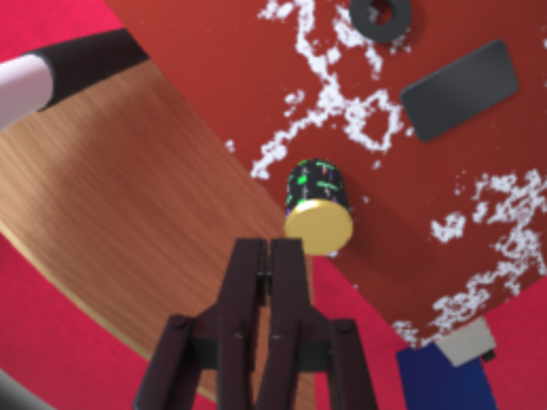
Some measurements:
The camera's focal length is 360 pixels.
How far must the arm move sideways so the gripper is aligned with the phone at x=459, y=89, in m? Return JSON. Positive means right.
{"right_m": 0.216}
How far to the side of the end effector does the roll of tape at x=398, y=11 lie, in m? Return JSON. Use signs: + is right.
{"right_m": 0.124}
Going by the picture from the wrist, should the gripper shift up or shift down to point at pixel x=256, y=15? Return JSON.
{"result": "up"}
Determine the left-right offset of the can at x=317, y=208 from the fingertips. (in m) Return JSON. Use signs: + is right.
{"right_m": 0.034}
